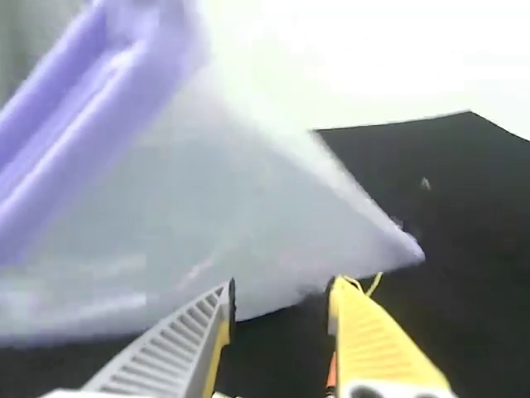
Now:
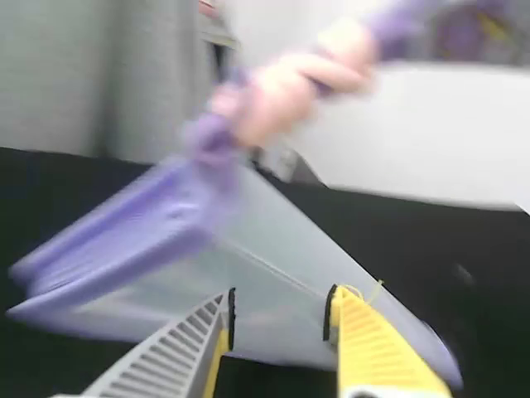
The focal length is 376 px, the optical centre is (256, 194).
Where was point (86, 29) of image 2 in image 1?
out of view
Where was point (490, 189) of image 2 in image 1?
[449, 102]
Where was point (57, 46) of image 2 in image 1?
out of view
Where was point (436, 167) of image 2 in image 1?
[392, 95]
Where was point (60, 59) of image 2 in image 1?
out of view
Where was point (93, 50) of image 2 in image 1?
out of view
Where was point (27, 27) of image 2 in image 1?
out of view
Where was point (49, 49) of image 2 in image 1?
out of view
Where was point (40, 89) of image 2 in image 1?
out of view
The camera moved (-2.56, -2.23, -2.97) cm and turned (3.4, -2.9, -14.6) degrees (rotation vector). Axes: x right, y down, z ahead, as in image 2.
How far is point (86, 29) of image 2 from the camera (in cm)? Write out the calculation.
Match in image 1: out of view, so can't triangulate
Depth by eye ≈ 50.6 cm
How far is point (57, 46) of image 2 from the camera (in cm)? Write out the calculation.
Match in image 1: out of view, so can't triangulate
Depth by eye ≈ 50.0 cm
